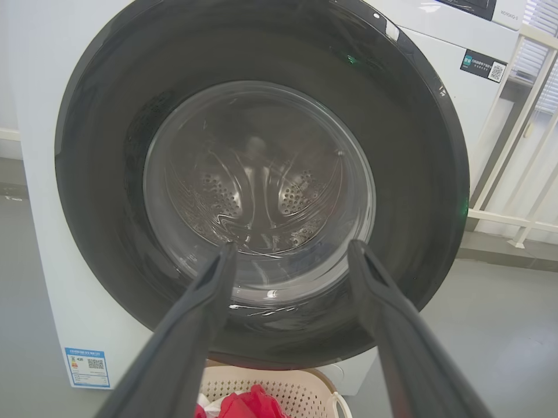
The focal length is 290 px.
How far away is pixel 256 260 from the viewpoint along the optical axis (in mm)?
485

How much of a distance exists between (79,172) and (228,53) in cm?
22.8

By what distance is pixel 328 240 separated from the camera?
1.510 feet

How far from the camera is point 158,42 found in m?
0.305

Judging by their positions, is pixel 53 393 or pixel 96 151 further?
pixel 53 393

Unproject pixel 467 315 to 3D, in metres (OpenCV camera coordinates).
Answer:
(0.739, 0.420, 1.045)

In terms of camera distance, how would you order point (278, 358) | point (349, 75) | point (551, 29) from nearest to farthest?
point (349, 75) < point (278, 358) < point (551, 29)

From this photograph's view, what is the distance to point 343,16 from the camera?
0.268 meters

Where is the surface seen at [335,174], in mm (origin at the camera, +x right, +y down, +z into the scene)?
(85, -50, 421)

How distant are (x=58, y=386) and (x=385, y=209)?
28.58 inches

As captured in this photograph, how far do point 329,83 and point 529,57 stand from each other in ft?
5.292

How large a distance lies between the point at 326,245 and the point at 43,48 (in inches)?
17.53

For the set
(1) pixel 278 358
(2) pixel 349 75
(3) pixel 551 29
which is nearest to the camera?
(2) pixel 349 75

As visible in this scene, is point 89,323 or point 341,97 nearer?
point 341,97

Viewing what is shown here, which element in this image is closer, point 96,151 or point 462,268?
point 96,151

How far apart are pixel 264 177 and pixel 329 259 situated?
167mm

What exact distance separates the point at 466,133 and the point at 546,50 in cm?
146.0

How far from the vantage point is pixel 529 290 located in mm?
1319

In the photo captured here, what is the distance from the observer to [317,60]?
30.0cm

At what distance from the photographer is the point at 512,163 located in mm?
1516

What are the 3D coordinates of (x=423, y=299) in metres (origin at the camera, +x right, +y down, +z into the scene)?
(0.195, 0.122, 0.366)

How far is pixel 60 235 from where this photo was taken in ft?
1.369

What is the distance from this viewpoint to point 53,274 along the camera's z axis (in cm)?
44.2
